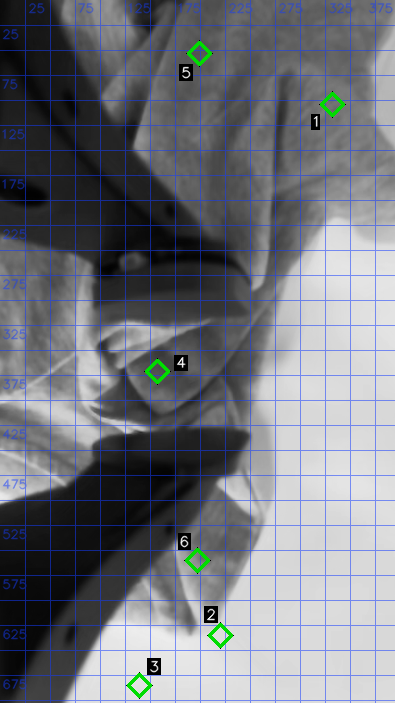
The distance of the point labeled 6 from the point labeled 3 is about 81 mm.
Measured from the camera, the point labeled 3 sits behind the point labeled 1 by 32 mm.
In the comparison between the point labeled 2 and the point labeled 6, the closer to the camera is the point labeled 6.
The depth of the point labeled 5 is 124 mm.
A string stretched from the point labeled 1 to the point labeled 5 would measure 46 mm.
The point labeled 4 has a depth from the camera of 121 mm.
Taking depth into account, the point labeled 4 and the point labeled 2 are 114 mm apart.
